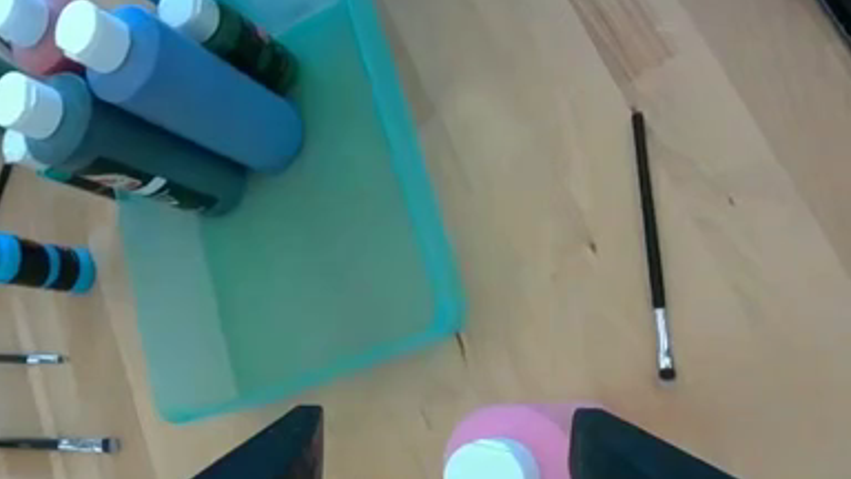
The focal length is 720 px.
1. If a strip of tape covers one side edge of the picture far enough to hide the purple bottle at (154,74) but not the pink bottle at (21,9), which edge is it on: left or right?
right
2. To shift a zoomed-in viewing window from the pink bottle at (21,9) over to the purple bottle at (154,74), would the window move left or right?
right
